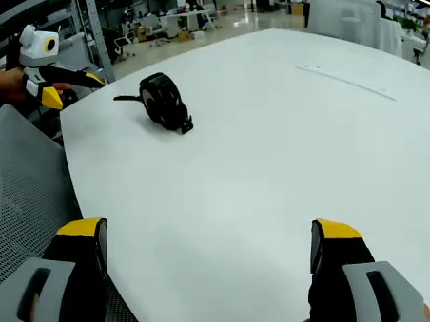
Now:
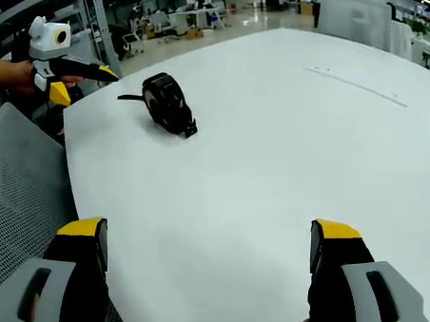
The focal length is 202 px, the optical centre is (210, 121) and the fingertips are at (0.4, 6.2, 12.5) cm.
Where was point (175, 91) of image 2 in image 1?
[172, 90]
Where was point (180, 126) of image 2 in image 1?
[176, 123]
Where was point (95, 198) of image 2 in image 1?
[96, 197]
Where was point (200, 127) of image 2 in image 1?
[196, 124]
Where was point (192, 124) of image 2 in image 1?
[188, 121]
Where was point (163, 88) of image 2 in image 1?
[160, 87]
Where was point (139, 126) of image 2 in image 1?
[136, 125]
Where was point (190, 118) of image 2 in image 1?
[186, 115]
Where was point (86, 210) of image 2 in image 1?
[89, 208]
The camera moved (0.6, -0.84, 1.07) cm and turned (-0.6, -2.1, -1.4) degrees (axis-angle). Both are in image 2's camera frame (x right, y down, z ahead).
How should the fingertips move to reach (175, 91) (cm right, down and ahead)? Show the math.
Same point in image 1: (172, 90)
Lens distortion: small
Without the rotation = (172, 90) rotated by (0.6, 2.1, 1.4) degrees = (180, 87)
Parallax in x = 180 − 175 = 5 px, too small to triangulate
Depth by eye ≈ 30.1 cm
Right of the camera ≈ -5.3 cm
Down from the camera ≈ -4.6 cm
Offset = (right, down, depth) − fingertips = (-5.3, -4.6, 30.1) − (0.4, 6.2, 12.5) = (-5.7, -10.8, 17.6) cm
Between the fingers? no
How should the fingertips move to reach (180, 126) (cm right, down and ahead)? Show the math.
Same point in image 1: (176, 123)
Lens distortion: small
Without the rotation = (176, 123) rotated by (0.6, 2.1, 1.4) degrees = (184, 120)
Parallax in y = 120 − 126 = -6 px, too small to triangulate
Depth by eye ≈ 30.9 cm
Right of the camera = (x − centre x) × depth / focal length = (180 − 210) × 30.9 / 202 = -4.6 cm
Down from the camera = (y − centre y) × depth / focal length = (126 − 121) × 30.9 / 202 = 0.8 cm
Offset = (right, down, depth) − fingertips = (-4.6, 0.8, 30.9) − (0.4, 6.2, 12.5) = (-5.0, -5.4, 18.4) cm
Between the fingers? no
